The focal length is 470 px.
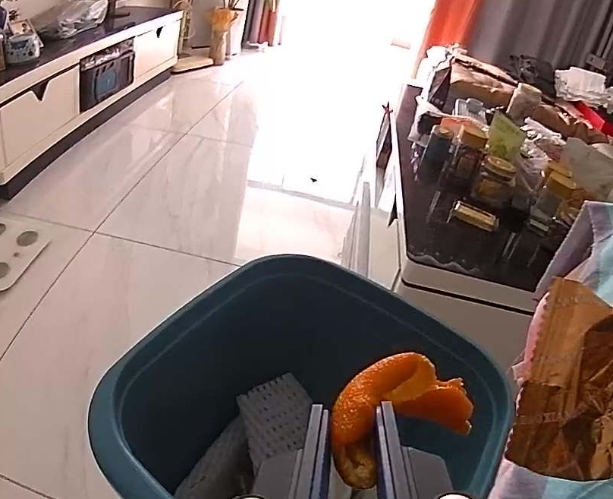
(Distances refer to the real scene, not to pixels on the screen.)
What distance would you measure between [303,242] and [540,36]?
9.439 feet

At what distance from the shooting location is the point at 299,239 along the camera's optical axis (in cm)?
150.4

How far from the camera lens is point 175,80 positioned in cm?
256.2

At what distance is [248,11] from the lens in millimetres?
3170

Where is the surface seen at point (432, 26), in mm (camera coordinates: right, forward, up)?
(902, 3150, 1709)

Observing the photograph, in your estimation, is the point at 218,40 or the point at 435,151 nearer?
the point at 435,151

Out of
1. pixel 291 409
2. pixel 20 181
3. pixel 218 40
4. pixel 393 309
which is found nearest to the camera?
pixel 393 309

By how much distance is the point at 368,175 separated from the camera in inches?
76.82

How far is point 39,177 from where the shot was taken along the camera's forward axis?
151.4 cm

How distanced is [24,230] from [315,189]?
1.070 meters

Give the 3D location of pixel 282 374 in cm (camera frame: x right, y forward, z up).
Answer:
(-1.9, 35.1, -9.6)

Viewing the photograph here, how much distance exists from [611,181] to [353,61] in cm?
288.9

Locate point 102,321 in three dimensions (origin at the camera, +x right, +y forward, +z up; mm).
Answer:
(-503, 1058, -165)

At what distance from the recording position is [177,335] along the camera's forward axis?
262 mm

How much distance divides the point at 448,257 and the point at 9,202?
139.3 centimetres

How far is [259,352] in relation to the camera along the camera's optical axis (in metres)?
0.331

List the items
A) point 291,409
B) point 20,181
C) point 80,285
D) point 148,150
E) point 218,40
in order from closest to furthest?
point 291,409
point 80,285
point 20,181
point 148,150
point 218,40

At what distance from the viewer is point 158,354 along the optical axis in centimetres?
25.1

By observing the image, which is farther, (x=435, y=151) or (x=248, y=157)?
(x=248, y=157)

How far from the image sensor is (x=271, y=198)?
1670 millimetres

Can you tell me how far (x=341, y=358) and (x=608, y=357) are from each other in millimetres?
216

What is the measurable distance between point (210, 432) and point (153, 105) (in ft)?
7.164

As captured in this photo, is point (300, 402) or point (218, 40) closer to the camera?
point (300, 402)
